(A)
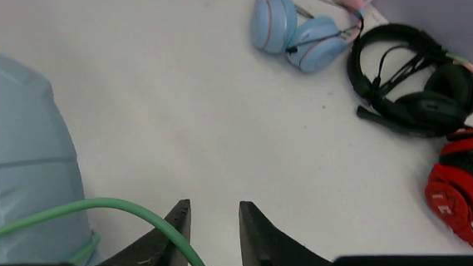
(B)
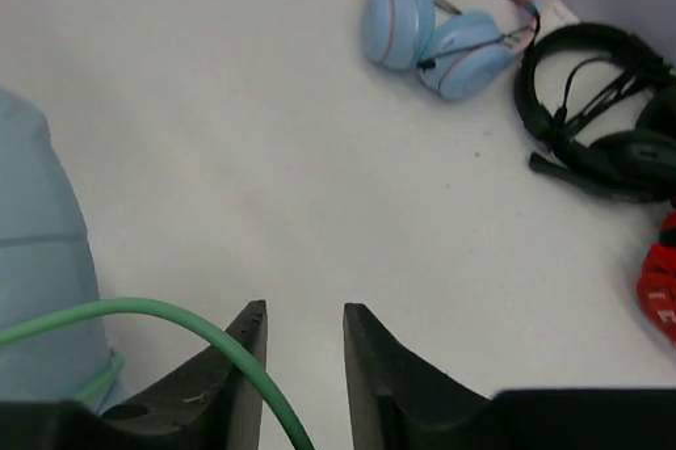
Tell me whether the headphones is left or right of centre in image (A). right
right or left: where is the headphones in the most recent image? right
